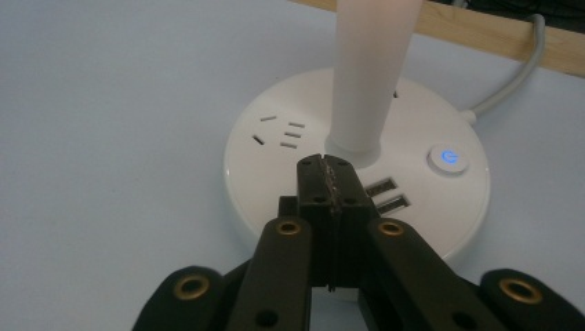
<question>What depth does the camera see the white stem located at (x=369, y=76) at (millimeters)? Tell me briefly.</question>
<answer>About 92 mm.</answer>
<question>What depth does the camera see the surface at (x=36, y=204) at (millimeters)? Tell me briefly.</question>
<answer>About 154 mm.</answer>
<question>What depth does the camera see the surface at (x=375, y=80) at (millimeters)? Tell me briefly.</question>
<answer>About 93 mm.</answer>
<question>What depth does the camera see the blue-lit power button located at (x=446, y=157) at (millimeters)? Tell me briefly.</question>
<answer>About 125 mm.</answer>
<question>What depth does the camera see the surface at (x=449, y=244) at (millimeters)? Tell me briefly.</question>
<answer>About 107 mm.</answer>
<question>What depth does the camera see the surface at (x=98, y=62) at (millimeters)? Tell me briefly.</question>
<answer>About 223 mm.</answer>
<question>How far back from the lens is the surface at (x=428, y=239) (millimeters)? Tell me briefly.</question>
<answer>108 mm.</answer>
